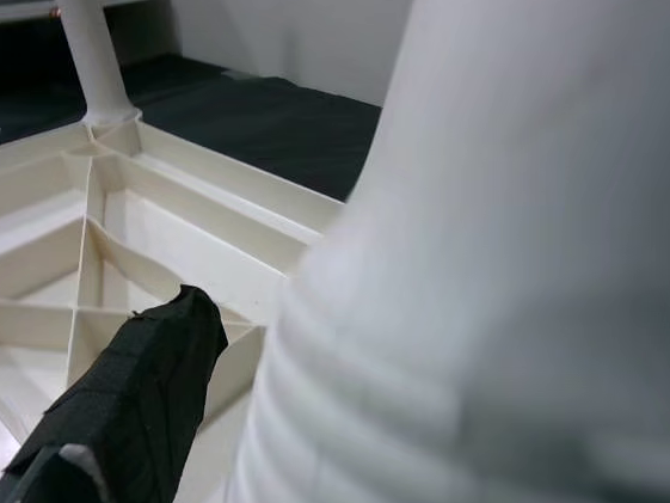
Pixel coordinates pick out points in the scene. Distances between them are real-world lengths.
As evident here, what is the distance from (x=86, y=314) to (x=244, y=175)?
16.6 centimetres

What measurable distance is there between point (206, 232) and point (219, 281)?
0.059 meters

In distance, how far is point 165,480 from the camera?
2.92 inches

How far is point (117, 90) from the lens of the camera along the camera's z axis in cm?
46.5

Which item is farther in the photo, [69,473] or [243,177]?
[243,177]

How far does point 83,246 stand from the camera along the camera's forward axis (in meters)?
0.299

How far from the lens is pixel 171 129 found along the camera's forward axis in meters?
0.518

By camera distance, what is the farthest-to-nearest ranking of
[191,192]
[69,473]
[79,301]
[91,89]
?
[91,89]
[191,192]
[79,301]
[69,473]

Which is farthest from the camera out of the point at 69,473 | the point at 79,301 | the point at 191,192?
the point at 191,192

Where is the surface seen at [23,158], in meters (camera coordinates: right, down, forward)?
(-0.262, -0.078, 0.418)

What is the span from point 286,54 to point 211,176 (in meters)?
0.368

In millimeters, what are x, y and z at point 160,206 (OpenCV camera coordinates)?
(-136, -35, 388)

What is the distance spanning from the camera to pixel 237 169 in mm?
382

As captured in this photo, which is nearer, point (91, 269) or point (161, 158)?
point (91, 269)

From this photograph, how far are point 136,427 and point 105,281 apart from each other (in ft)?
0.880

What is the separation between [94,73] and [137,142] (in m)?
0.070

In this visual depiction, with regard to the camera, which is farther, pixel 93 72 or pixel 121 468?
pixel 93 72

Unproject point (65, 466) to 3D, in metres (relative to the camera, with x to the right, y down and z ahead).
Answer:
(-0.031, 0.025, 0.057)

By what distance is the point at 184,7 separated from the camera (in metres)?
0.767

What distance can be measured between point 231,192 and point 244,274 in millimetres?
90

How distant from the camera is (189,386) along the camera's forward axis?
0.084 metres

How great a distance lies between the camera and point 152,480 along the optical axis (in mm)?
70

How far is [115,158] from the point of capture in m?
0.418
